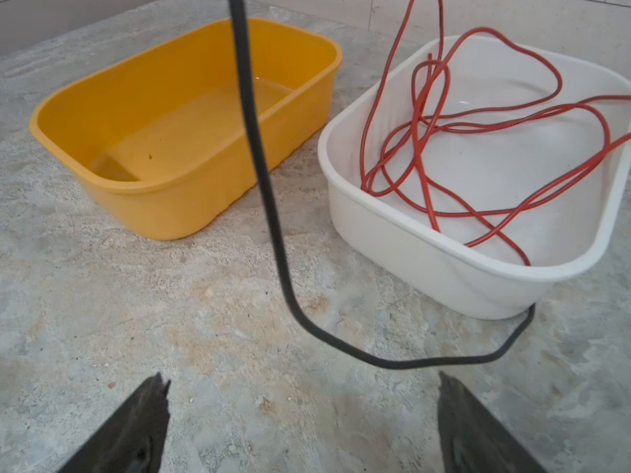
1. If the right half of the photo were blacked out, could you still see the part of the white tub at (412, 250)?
No
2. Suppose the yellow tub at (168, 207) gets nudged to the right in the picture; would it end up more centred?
Yes
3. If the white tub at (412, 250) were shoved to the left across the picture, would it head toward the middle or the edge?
The middle
